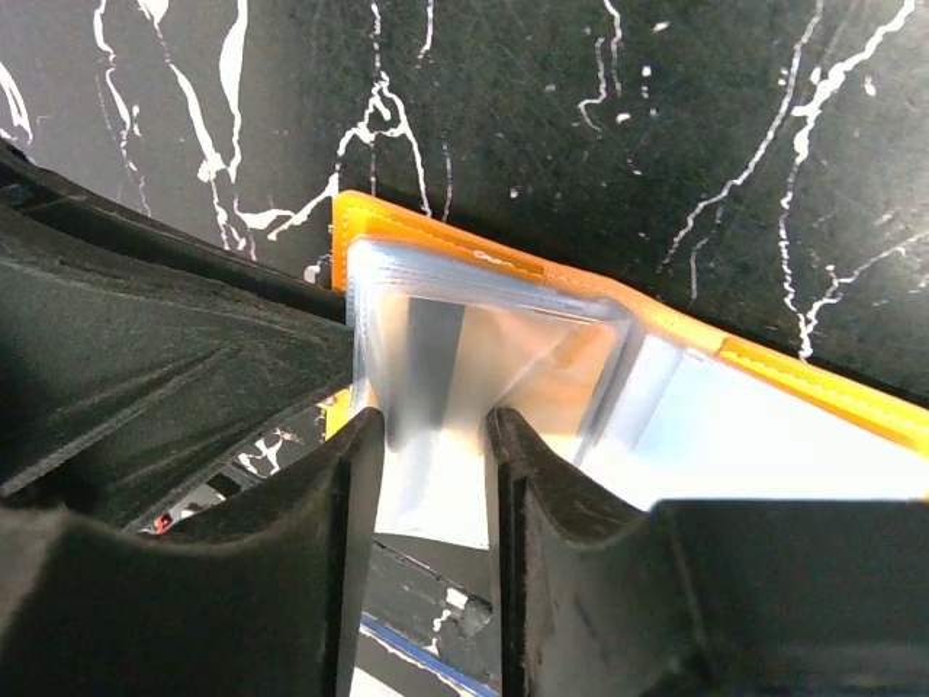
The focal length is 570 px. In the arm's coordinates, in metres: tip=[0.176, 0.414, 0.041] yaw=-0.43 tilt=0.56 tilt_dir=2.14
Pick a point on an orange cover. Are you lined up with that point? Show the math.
Orange cover: pixel (359, 217)
Where the gripper would land: (435, 416)
Error right in the picture ≈ -0.030 m
Error up in the picture ≈ 0.044 m
Picture right, in the arm's axes = (cos(yaw), sin(yaw)) = (cos(-0.43), sin(-0.43)) = (0.909, -0.417)
Picture up, in the arm's axes = (-sin(yaw), cos(yaw)) = (0.417, 0.909)
Move = error right × picture right + error up × picture up = -0.030 × (0.909, -0.417) + 0.044 × (0.417, 0.909) = (-0.009, 0.053) m
Target = tip + move = (0.176, 0.414) + (-0.009, 0.053) = (0.167, 0.467) m
Distance to move = √((-0.009)² + 0.053²) = 0.054 m
Lined up (within 0.02 m)? 0.054 ≥ 0.02, so no
